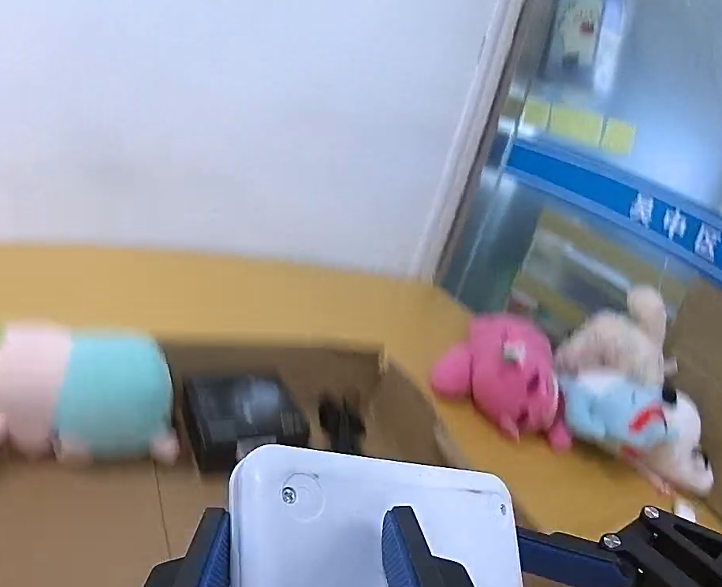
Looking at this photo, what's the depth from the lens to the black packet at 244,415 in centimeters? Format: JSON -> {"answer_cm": 40.6}
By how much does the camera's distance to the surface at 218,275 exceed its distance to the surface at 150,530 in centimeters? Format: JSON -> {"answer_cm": 54.6}
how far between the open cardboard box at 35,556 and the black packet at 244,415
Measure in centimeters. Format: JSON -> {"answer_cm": 21.7}
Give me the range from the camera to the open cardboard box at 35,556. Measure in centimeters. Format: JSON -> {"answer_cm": 24.1}
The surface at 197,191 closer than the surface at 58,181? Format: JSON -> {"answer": false}
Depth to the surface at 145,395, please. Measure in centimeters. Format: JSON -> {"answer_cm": 34.2}
